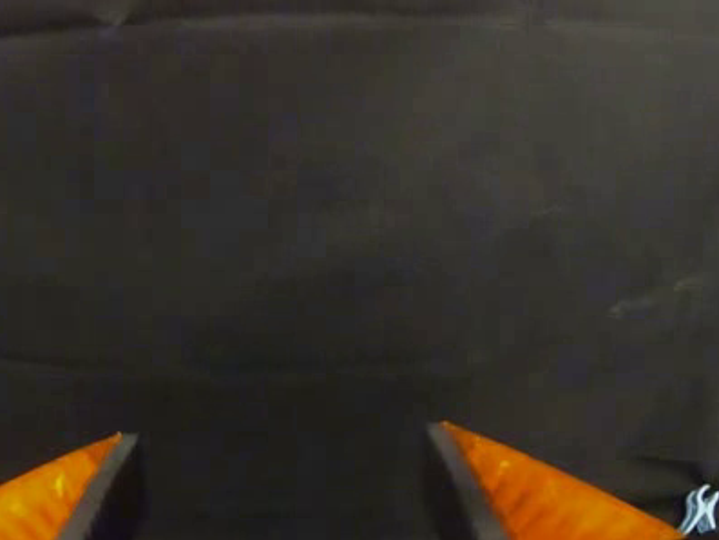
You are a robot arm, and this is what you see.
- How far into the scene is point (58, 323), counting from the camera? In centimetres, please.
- 52.0 centimetres, roughly.
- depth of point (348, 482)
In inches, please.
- It's roughly 28.2 inches from the lens.
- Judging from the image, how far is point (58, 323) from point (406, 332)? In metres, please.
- About 0.341 metres apart.
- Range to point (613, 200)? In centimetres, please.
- Roughly 50.8 centimetres.
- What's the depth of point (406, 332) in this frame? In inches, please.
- Estimated at 22.3 inches.
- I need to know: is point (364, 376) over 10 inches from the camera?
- yep
